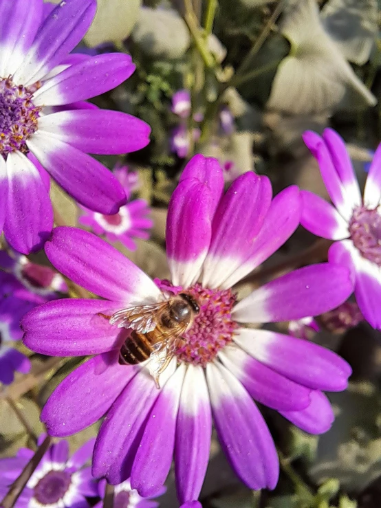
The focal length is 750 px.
the bee observed depth (mm) = 93
the magenta petal @ 158,439 camera distance (mm) = 90
depth to the flower center disc @ 208,326 (mm) = 103
depth reading for the bee wing @ 138,317 (mm) = 91
measured depth of the surface at 227,243 (mm) = 94
